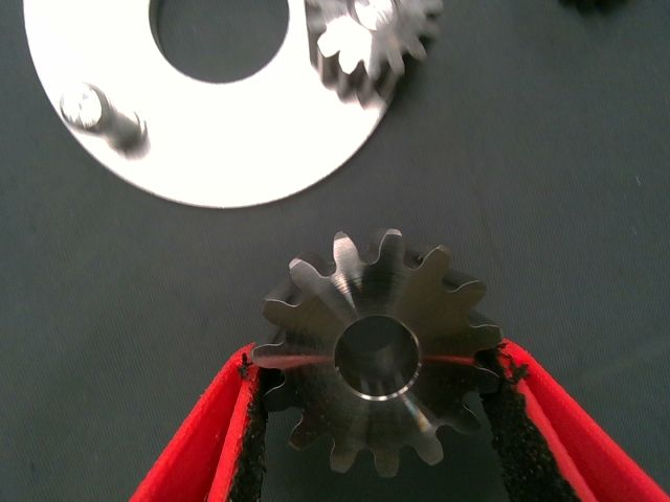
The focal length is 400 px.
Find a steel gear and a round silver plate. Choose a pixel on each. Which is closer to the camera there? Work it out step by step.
Steel gear: at (403, 339), depth ~ 8.4 cm
Round silver plate: at (247, 141), depth ~ 14.9 cm
Compare the depths: 8.4 < 14.9
Answer: steel gear
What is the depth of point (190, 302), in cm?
15.9
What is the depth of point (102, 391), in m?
0.16
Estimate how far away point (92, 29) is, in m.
0.14
